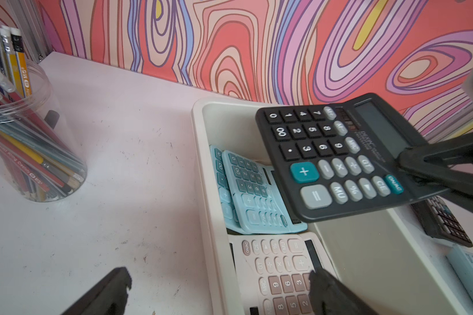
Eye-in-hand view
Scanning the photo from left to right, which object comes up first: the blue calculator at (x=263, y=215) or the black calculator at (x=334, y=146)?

The blue calculator.

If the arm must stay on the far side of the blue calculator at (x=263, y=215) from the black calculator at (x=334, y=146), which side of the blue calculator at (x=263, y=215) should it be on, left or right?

Left.

